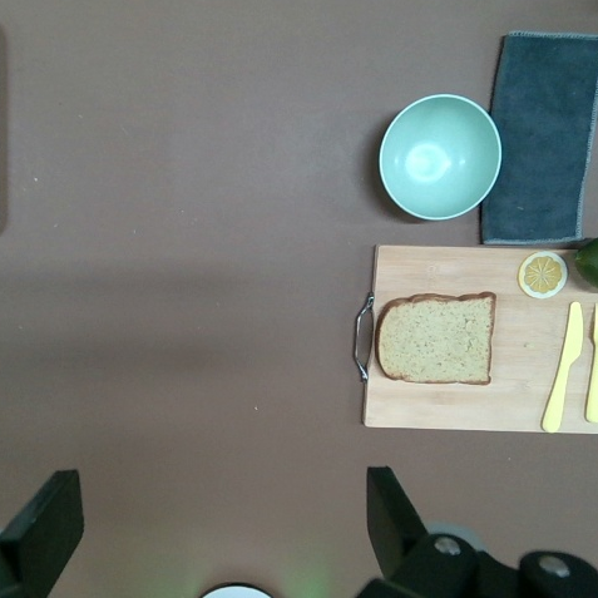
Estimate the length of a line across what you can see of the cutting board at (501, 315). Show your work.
Actual size ≈ 23.5 cm
Edges: (498, 431), (504, 249)
Size in the image = √((504 - 498)² + (431 - 249)²) = 182 px
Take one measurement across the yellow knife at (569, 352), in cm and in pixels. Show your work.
Actual size ≈ 16.5 cm
Edges: (550, 431), (581, 305)
Size in the image = √((581 - 550)² + (431 - 305)²) = 130 px
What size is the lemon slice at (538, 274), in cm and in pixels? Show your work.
Actual size ≈ 5.9 cm
Edges: (518, 274), (567, 274)
Size in the image = 567 - 518 = 49 px
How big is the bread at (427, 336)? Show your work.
Actual size ≈ 14.7 cm
Edges: (376, 336), (490, 338)
Size in the image = √((490 - 376)² + (338 - 336)²) = 114 px
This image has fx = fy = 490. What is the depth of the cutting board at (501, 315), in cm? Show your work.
Depth = focal length · actual size / size in the image = 490 · 23.5 / 182 = 63.3 cm
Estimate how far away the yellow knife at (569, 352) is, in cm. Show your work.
Depth = focal length · actual size / size in the image = 490 · 16.5 / 130 = 62.2 cm
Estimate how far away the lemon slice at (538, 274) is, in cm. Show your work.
Depth = focal length · actual size / size in the image = 490 · 5.9 / 49 = 59.0 cm
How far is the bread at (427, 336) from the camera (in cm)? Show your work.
Depth = focal length · actual size / size in the image = 490 · 14.7 / 114 = 63.2 cm
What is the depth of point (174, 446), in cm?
64.9
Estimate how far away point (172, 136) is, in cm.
57.6
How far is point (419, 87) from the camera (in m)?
0.560
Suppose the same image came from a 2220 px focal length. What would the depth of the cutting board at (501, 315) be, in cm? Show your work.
Depth = focal length · actual size / size in the image = 2220 · 23.5 / 182 = 286.6 cm
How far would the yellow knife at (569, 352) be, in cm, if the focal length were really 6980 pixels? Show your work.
Depth = focal length · actual size / size in the image = 6980 · 16.5 / 130 = 885.9 cm
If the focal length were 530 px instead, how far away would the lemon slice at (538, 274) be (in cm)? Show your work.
Depth = focal length · actual size / size in the image = 530 · 5.9 / 49 = 63.8 cm
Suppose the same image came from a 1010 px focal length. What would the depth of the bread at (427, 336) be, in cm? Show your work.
Depth = focal length · actual size / size in the image = 1010 · 14.7 / 114 = 130.2 cm
